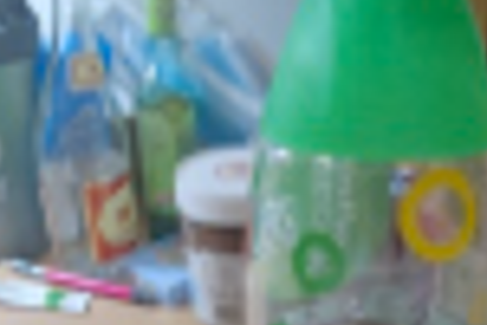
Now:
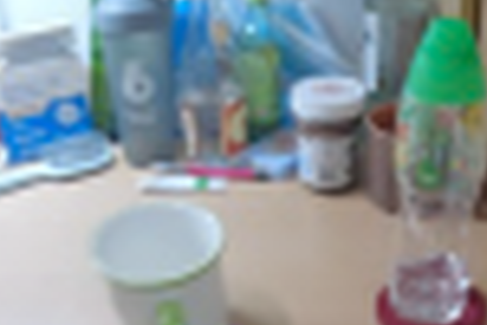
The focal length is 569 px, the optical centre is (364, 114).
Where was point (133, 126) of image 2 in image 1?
out of view
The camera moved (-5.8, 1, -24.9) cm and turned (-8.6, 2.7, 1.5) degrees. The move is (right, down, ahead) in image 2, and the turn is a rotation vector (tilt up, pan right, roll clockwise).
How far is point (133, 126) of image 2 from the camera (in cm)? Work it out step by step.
Match in image 1: out of view, so can't triangulate
Estimated depth ≈ 61.1 cm
